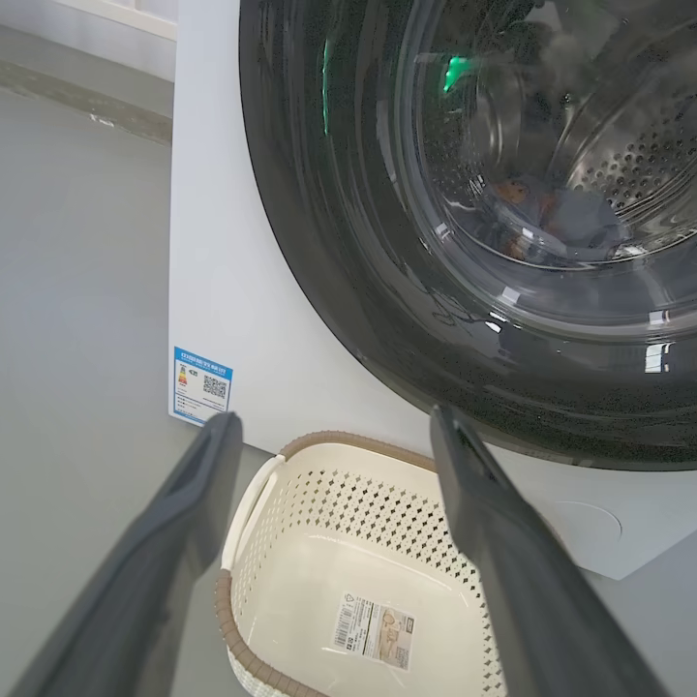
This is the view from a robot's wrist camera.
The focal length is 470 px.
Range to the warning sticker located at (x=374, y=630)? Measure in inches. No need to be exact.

Around 18 inches

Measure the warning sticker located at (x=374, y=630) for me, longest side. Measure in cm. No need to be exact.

Around 8 centimeters

